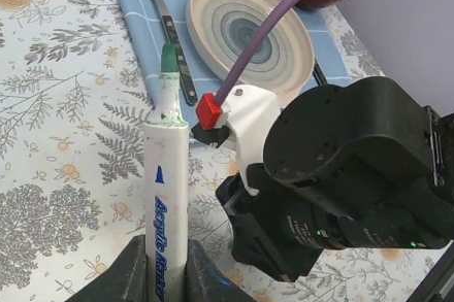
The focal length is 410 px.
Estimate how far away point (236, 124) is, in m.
0.281
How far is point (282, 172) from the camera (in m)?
0.212
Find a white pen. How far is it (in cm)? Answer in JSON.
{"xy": [165, 128], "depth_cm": 10.4}
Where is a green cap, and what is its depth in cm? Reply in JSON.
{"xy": [168, 65], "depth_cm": 10.5}
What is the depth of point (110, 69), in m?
0.431
